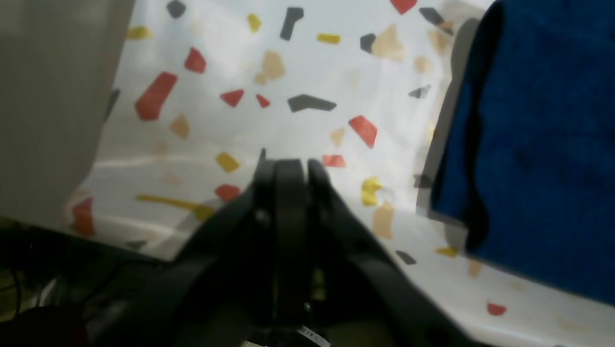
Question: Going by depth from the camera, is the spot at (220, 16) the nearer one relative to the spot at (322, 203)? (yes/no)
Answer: No.

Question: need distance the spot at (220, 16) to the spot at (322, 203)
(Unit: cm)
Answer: The spot at (220, 16) and the spot at (322, 203) are 10.5 centimeters apart.

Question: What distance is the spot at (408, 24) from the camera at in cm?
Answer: The spot at (408, 24) appears at a camera distance of 17.8 centimeters.

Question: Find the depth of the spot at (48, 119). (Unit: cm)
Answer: The spot at (48, 119) is at a depth of 16.6 centimeters.

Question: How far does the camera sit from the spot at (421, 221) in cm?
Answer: The distance between the camera and the spot at (421, 221) comes out to 17.1 centimeters.

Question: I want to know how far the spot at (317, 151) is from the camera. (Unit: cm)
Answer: The range from the camera to the spot at (317, 151) is 17.1 centimeters.

